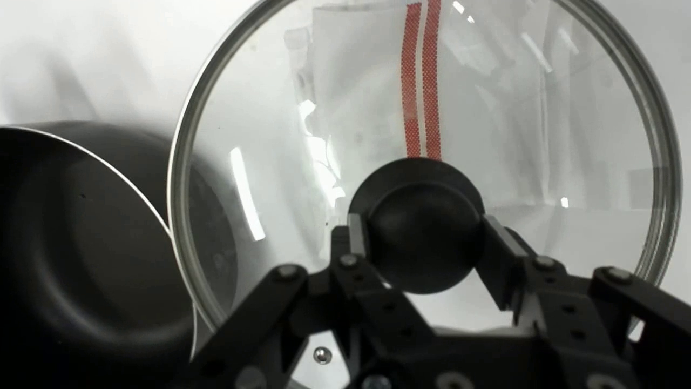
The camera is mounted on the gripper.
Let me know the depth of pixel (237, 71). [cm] Estimated at 30.1 cm.
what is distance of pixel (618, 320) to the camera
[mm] That's 116 mm.
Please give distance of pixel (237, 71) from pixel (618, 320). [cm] approx 27.9 cm
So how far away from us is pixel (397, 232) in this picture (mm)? 158 mm.
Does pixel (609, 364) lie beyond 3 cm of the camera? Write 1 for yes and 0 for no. 1
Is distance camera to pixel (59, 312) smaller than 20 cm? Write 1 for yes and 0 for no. 0
